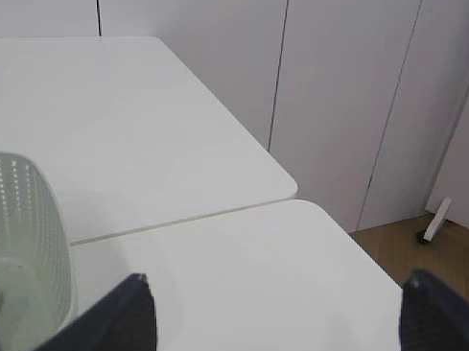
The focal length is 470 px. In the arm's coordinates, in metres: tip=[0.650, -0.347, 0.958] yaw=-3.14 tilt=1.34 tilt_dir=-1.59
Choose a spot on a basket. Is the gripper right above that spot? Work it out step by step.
Basket: pixel (19, 223)
Where the gripper would land: below the image
Offset right in the image ≈ -0.189 m
Offset up in the image ≈ 0.210 m
Image right, in the arm's axes = (cos(yaw), sin(yaw)) = (cos(-3.14), sin(-3.14)) = (-1.000, -0.002)
Image up, in the arm's axes = (-sin(yaw), cos(yaw)) = (0.002, -1.000)
Move = offset right * image right + offset up * image up = -0.189 * (-1.000, -0.002) + 0.210 * (0.002, -1.000) = (0.189, -0.210) m
Target = tip + move = (0.650, -0.347) + (0.189, -0.210) = (0.839, -0.557) m
Distance to move = sqrt(0.189^2 + (-0.210)^2) = 0.283 m
Lined up (within 0.02 m)? 0.283 >= 0.02, so no
